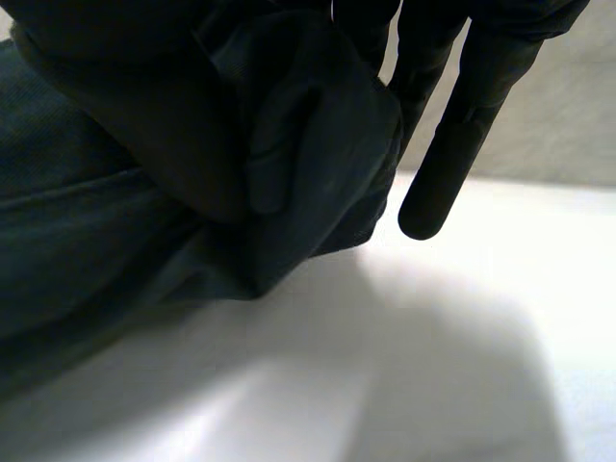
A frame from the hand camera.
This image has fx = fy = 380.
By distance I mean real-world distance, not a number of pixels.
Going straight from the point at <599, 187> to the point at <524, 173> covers 90 mm.
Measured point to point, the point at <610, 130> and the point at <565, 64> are 101 mm apart.
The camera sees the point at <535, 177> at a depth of 521 mm.
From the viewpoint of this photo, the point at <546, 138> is 503 mm away.
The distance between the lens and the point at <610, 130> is 471 mm.
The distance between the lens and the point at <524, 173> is 526 mm.
